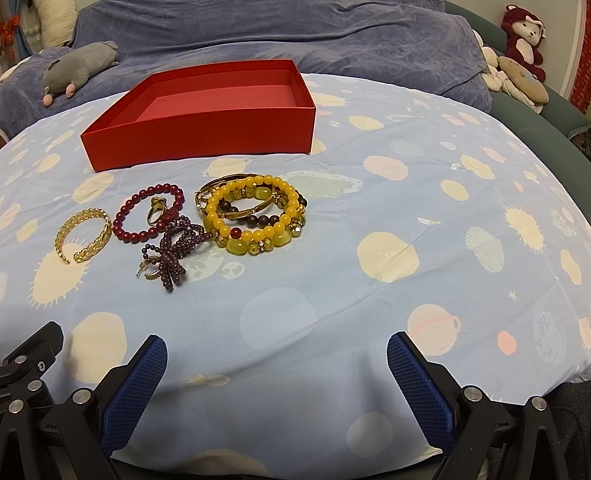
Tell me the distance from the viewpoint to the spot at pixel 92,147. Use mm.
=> 217
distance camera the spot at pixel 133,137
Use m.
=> 0.220
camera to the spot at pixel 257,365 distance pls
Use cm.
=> 12.9
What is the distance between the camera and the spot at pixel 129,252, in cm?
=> 17.3
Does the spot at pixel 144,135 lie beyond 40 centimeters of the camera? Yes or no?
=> no
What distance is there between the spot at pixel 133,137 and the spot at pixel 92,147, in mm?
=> 53
